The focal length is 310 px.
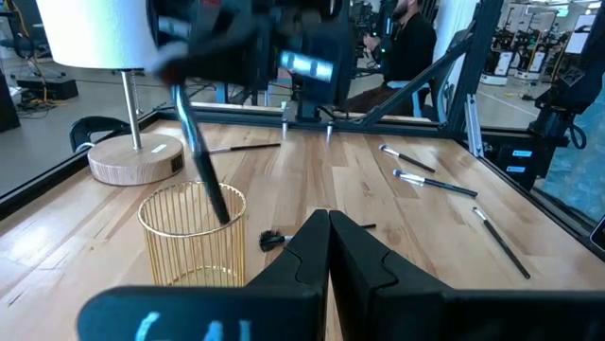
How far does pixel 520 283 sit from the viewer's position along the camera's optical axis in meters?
0.317

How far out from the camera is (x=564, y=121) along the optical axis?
2.270 feet

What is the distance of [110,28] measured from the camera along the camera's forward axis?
1.199 feet

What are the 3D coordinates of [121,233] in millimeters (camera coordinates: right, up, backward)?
(-212, -68, -351)

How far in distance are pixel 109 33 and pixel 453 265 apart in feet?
1.591

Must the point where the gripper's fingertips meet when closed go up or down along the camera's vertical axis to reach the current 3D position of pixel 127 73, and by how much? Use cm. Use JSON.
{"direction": "up", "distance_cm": 15.6}

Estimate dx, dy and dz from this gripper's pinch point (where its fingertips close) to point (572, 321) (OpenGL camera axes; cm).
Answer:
(2.2, 0.2, 7.4)

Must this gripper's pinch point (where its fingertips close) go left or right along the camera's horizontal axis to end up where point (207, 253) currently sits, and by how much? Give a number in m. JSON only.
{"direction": "left", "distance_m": 0.083}

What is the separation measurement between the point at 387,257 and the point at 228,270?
21.0 centimetres

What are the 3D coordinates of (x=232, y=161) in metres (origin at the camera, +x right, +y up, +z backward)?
(-0.131, 0.023, -0.550)

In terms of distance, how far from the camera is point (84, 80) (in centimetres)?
435.0

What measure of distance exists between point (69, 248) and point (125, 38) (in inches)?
10.05

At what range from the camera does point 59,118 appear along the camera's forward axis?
305.3 centimetres

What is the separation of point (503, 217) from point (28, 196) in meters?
0.653

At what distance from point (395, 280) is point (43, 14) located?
0.481 meters

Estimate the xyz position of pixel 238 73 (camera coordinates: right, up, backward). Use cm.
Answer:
(-5.1, 7.8, -23.6)

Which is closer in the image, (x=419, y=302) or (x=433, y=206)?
(x=419, y=302)

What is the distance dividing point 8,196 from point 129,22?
270 millimetres

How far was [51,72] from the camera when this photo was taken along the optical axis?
11.738 feet

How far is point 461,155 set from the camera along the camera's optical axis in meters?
0.637

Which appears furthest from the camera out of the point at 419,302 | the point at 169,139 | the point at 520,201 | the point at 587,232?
the point at 169,139

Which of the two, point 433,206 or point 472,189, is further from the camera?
point 472,189

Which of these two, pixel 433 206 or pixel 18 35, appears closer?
pixel 433 206

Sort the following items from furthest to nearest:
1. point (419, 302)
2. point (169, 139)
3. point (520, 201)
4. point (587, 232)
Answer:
point (169, 139)
point (520, 201)
point (587, 232)
point (419, 302)

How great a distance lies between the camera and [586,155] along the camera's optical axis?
789 mm

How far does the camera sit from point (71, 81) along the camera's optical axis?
11.545 feet

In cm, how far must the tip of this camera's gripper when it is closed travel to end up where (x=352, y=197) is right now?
35.5
